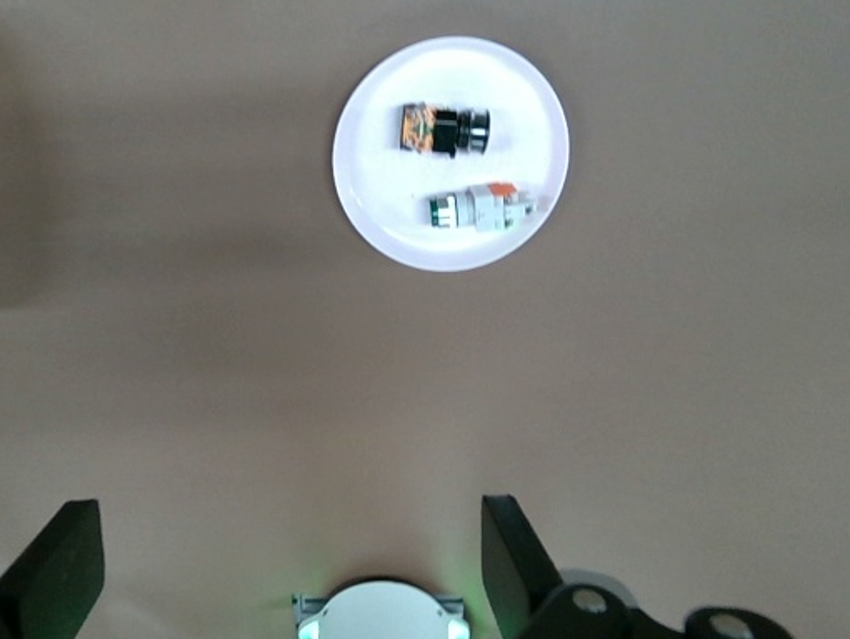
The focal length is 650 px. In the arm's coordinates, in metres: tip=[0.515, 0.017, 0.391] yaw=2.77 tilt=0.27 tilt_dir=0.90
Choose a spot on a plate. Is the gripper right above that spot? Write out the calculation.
Plate: pixel (387, 184)
Where the gripper would land: (352, 176)
Error right in the picture: about 0.029 m
Error up in the picture: about -0.007 m
Picture right, in the arm's axes = (cos(yaw), sin(yaw)) = (cos(2.77), sin(2.77)) = (-0.932, 0.363)
Picture up, in the arm's axes = (-sin(yaw), cos(yaw)) = (-0.363, -0.932)
Move = error right * picture right + error up * picture up = 0.029 * (-0.932, 0.363) + (-0.007) * (-0.363, -0.932) = (-0.024, 0.017) m
Goal = tip + move = (0.515, 0.017) + (-0.024, 0.017) = (0.491, 0.034) m
Length of the move = sqrt((-0.024)^2 + 0.017^2) = 0.029 m
Lined up (within 0.02 m)? 0.029 >= 0.02, so no
